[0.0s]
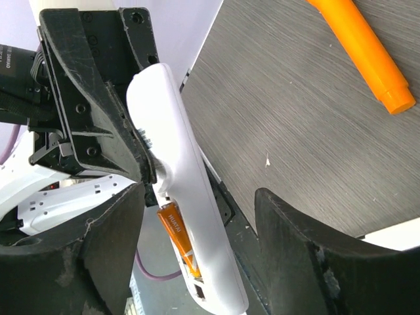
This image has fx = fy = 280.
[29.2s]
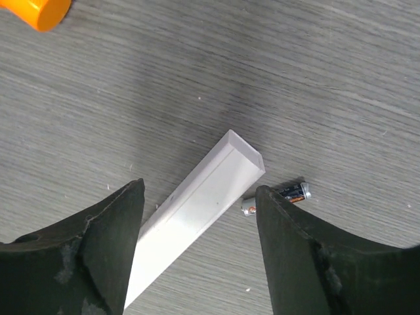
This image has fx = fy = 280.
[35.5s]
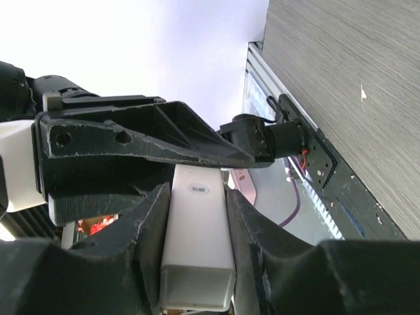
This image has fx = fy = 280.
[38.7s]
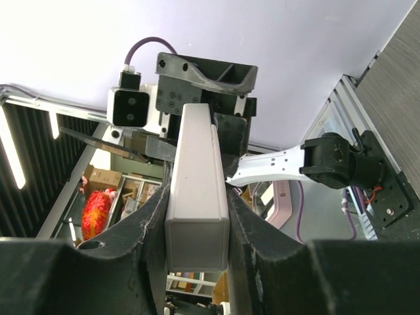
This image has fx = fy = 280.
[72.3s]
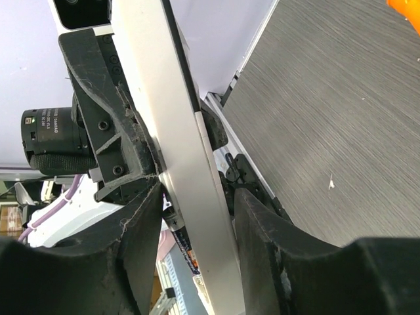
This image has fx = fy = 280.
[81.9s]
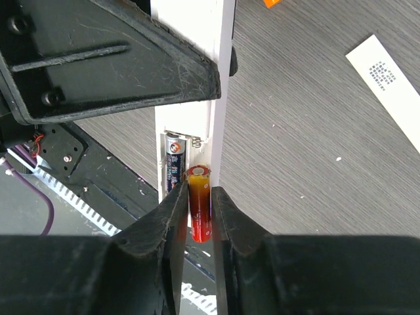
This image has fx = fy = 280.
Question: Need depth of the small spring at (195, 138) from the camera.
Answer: 13.2 cm

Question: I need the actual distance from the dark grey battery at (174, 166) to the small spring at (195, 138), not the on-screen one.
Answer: 2.0 cm

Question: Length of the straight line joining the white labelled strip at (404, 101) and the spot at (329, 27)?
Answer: 10.2 cm

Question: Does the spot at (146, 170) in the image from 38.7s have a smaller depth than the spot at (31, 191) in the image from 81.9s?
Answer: no

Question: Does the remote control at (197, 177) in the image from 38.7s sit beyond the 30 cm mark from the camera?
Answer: no

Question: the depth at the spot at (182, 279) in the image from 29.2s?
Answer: 21.4 cm

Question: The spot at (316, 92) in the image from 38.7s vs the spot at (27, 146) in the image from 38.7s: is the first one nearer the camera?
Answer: yes

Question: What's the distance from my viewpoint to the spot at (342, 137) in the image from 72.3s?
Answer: 41.0 cm

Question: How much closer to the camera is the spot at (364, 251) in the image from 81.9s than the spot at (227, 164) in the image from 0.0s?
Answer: 50.2 cm

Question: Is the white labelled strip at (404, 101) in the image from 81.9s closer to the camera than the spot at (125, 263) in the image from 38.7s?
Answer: no

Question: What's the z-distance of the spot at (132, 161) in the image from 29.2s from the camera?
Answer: 18.0 cm

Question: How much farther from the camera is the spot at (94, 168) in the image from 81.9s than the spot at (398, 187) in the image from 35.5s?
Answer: 7.8 cm

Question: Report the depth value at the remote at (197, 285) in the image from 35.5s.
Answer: 10.0 cm

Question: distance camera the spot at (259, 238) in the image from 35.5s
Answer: 7.9 cm

